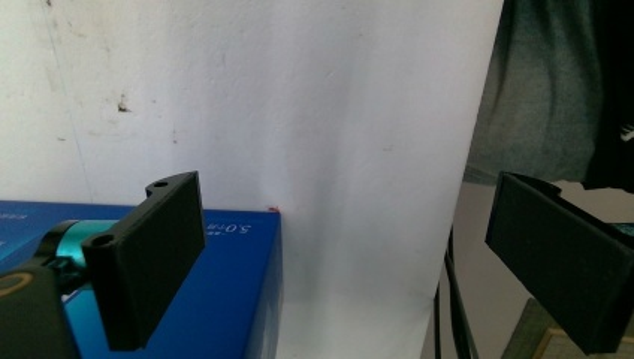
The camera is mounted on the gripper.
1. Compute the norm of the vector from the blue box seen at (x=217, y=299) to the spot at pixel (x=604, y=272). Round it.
16 centimeters
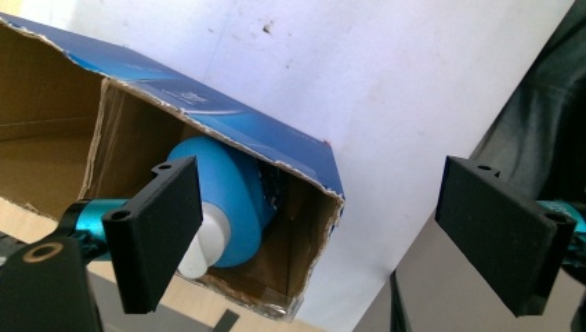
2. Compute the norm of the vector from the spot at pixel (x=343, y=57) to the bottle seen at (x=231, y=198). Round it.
21 centimeters
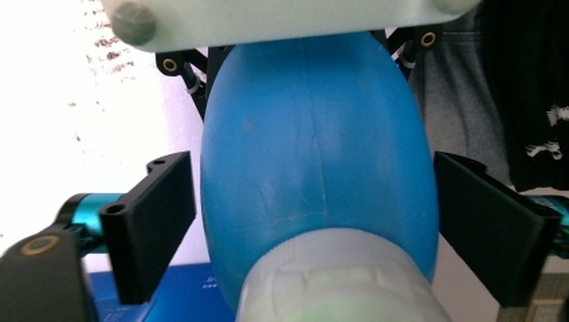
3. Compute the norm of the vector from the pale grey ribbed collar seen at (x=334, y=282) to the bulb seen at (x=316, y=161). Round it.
3 centimeters
